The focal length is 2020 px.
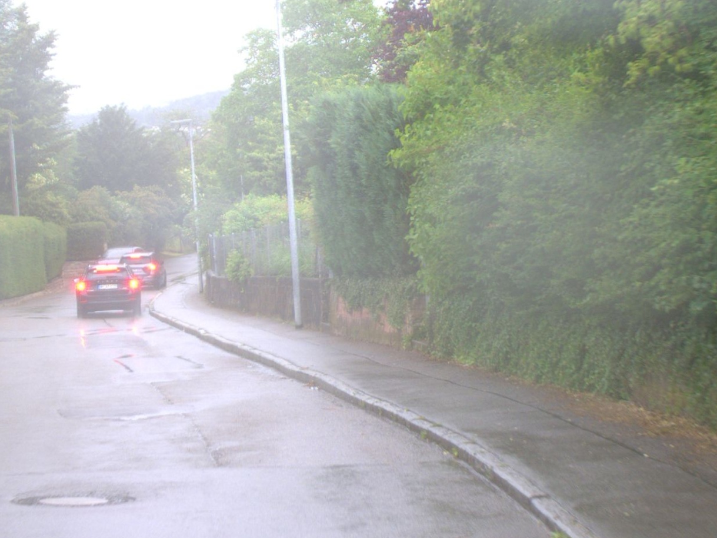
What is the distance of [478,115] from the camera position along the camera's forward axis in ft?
69.1

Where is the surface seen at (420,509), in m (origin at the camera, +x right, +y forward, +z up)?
(0.37, 12.10, -1.43)

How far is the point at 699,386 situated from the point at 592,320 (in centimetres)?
331

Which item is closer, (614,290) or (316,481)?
(316,481)

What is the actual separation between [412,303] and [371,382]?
205 inches

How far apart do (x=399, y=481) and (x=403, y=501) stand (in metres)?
1.12

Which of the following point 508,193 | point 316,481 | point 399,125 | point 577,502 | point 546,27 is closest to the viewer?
point 577,502

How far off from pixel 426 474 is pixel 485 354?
29.0ft

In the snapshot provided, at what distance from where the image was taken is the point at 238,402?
71.8 feet

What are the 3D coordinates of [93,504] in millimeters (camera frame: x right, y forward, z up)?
(-1671, 12679, -1475)

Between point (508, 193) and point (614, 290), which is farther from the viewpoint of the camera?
point (508, 193)

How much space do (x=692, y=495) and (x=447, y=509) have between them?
156 cm

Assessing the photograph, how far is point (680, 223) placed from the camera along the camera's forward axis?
13363mm

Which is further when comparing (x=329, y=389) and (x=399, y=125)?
(x=399, y=125)

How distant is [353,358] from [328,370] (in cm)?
205

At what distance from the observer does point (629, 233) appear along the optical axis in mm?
15158

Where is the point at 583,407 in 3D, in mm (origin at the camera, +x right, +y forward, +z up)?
(1916, 17182, -1168)

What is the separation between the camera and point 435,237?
23.3 m

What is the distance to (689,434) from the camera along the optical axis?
14.4 metres

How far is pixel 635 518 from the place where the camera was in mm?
10909

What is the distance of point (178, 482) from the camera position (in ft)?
46.3

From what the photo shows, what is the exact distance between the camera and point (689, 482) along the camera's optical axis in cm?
1188

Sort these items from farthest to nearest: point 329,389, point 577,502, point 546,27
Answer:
point 329,389 → point 546,27 → point 577,502
